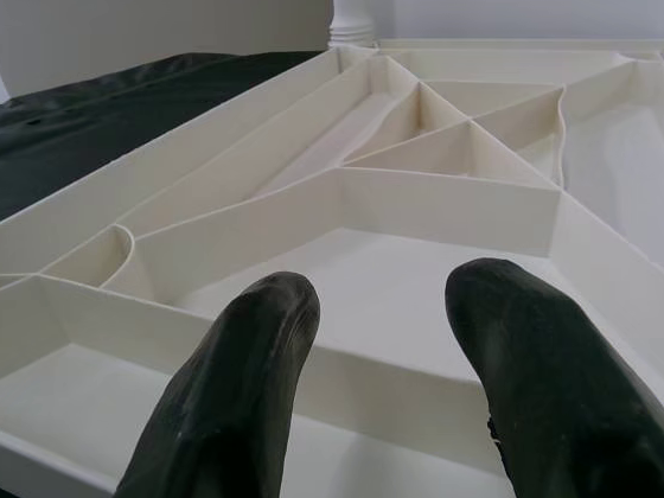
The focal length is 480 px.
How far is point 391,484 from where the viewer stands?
0.378 ft

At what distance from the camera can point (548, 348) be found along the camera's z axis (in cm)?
6.5

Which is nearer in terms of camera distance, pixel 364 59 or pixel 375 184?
pixel 375 184

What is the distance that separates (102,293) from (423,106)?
24.2cm

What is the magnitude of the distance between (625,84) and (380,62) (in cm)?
20.4

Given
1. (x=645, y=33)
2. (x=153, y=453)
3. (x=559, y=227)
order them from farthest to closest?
(x=645, y=33), (x=559, y=227), (x=153, y=453)

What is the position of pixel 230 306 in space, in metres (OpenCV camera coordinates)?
(-0.017, 0.010, 0.082)

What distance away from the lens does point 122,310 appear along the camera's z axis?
0.511ft

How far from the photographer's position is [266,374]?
67 mm

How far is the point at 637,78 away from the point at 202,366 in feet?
1.255

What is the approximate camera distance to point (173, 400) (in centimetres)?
6.6

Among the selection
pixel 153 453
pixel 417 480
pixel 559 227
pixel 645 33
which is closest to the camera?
pixel 153 453

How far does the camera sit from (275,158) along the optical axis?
0.276 meters

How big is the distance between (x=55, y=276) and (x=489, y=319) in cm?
15.6

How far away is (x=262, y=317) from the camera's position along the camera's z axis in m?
0.077

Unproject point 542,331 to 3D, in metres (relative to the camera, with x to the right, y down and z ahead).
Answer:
(0.030, 0.012, 0.068)

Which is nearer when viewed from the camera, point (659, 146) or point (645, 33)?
point (659, 146)

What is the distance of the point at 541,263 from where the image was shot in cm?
18.6

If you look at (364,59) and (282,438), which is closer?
(282,438)

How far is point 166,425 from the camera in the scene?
64mm

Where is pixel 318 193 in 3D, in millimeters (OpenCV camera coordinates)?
(-6, -25, 213)

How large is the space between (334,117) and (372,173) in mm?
156
